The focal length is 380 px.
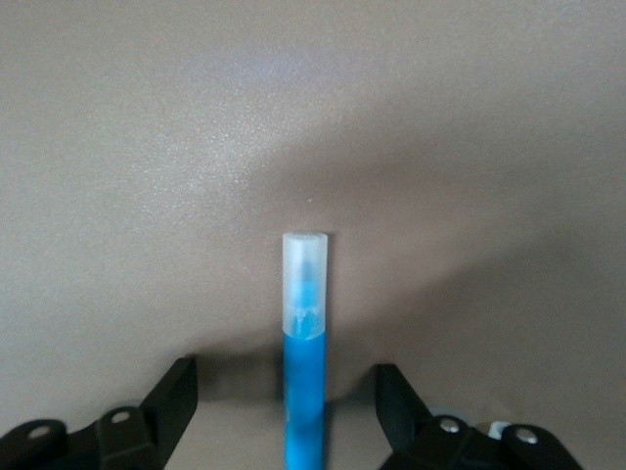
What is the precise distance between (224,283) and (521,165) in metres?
0.113

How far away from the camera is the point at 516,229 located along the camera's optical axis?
5.11 inches

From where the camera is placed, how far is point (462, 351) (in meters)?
0.140

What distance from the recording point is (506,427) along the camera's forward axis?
4.04 inches

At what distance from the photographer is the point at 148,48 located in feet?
0.424

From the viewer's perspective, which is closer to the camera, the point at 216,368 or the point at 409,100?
the point at 409,100

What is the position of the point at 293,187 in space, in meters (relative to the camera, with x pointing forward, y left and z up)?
(0.134, 0.008, 0.017)

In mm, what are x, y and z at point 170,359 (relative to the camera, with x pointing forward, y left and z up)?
(151, 58, -49)

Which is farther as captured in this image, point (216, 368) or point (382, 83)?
point (216, 368)

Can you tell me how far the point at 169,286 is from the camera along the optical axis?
0.145 m

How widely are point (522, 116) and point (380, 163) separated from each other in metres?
0.048

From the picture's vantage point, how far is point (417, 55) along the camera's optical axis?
0.401 ft

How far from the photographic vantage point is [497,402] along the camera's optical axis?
0.466 ft

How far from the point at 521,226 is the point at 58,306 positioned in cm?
17.8

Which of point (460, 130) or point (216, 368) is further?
point (216, 368)

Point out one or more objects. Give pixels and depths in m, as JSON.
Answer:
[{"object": "blue marker", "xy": [305, 372], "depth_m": 0.137}]

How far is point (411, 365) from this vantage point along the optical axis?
14.2 centimetres

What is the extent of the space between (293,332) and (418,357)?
0.048 metres
